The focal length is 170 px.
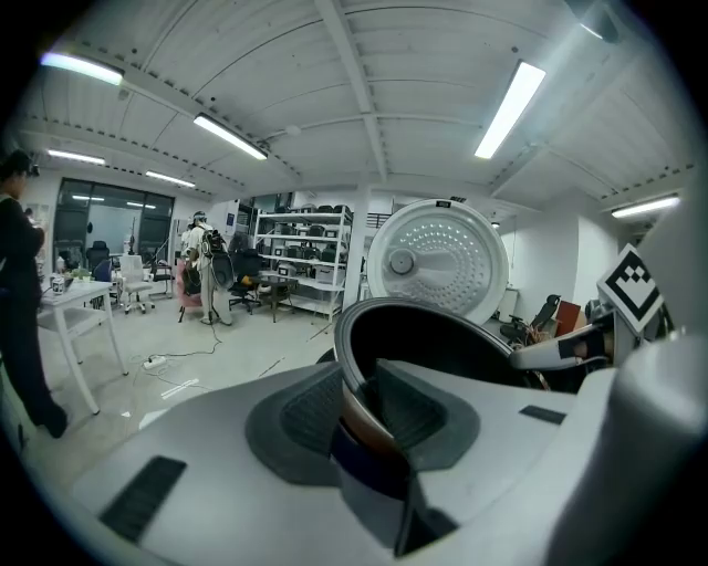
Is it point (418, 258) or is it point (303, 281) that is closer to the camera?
point (418, 258)

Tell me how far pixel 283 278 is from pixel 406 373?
10.673ft

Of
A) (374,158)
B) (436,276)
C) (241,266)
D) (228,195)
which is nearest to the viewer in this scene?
(436,276)

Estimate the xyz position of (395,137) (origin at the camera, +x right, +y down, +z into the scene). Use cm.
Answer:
(51.5, -197.1, 185.0)

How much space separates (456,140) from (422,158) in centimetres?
65.9

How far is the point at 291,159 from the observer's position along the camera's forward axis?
8.453 feet

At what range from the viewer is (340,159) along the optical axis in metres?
2.55

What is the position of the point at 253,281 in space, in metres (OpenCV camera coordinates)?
(-1.741, 0.010, 2.532)

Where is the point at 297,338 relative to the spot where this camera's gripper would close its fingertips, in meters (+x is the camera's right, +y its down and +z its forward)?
(-0.800, 0.705, 1.925)

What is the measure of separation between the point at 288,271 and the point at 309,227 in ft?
3.13

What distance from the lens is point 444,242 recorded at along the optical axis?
292mm

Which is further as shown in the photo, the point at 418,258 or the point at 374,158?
the point at 374,158

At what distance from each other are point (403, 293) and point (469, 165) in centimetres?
303.1

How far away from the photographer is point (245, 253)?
9.256 feet

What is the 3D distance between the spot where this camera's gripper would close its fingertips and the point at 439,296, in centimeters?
23.7

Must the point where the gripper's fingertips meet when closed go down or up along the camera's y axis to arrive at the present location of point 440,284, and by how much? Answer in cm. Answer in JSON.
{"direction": "up", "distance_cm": 4.6}

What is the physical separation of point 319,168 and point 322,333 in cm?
303.8

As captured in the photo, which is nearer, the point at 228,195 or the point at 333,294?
the point at 333,294

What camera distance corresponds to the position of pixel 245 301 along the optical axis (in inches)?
108.57

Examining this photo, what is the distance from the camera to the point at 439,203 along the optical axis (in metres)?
0.28

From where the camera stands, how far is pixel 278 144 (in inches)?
82.13

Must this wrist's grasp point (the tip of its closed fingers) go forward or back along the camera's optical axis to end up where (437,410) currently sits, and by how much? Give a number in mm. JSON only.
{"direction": "back", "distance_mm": 50}

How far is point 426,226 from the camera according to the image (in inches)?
11.88

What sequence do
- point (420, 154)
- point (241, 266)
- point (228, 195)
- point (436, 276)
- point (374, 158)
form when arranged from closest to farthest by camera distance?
point (436, 276) → point (420, 154) → point (374, 158) → point (241, 266) → point (228, 195)

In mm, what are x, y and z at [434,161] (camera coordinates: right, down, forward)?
(1226, -1918, 2218)

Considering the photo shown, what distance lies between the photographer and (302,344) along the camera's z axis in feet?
6.34

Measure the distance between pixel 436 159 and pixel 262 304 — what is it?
13.126 ft
